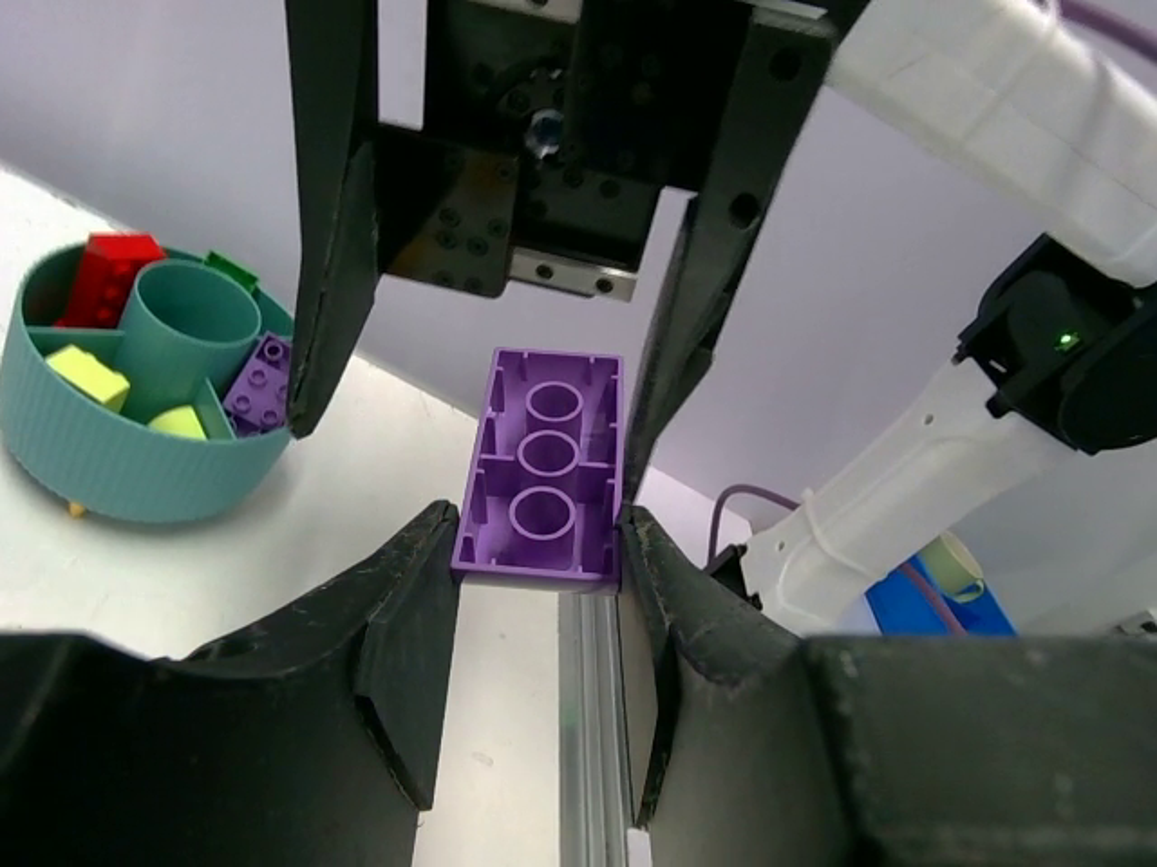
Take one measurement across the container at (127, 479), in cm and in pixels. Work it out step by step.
True size ≈ 13.8 cm
Edges: (134, 523), (157, 262)
Size in the image = sqrt((157 - 134)^2 + (523 - 262)^2) = 262 px
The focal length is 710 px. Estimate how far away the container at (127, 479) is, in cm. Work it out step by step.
Distance = focal length * true size / size in the image = 710 * 13.8 / 262 = 37.4 cm
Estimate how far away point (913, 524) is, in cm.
40.1
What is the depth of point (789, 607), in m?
0.450
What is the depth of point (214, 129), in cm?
54.7
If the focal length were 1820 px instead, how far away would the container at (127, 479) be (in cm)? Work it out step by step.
Distance = focal length * true size / size in the image = 1820 * 13.8 / 262 = 95.9 cm
